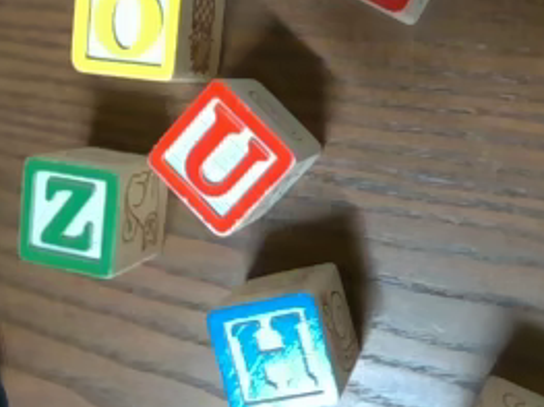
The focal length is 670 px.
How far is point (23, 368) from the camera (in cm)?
22.5
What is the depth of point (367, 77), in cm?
19.1
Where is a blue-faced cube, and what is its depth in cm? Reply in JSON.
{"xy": [282, 325], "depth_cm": 17.1}
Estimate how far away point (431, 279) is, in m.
0.191
